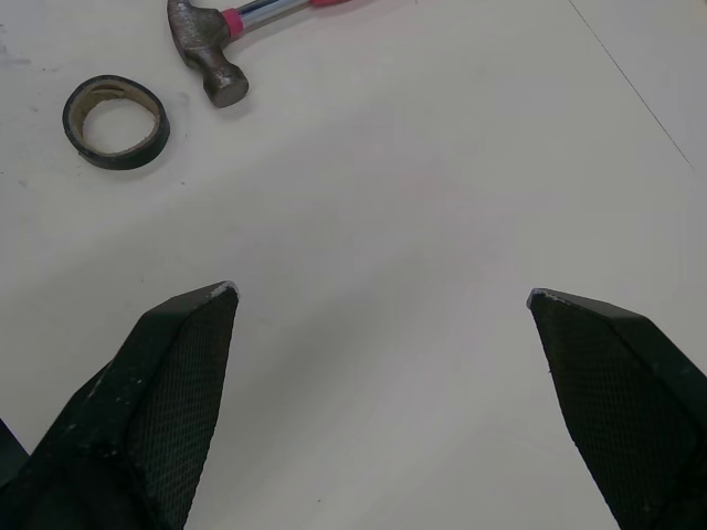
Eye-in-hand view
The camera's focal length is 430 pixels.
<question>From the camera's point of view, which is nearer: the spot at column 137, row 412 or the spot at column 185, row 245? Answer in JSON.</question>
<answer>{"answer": "spot at column 137, row 412"}</answer>
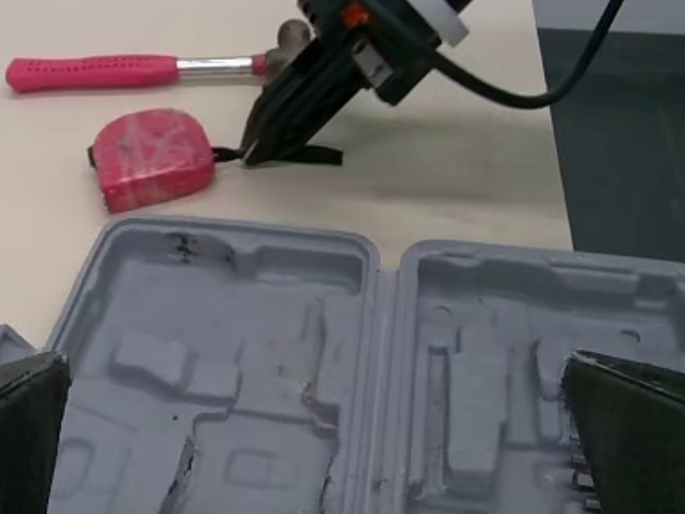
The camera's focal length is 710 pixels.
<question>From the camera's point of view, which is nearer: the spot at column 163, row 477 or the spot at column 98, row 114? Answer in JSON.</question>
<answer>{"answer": "spot at column 163, row 477"}</answer>
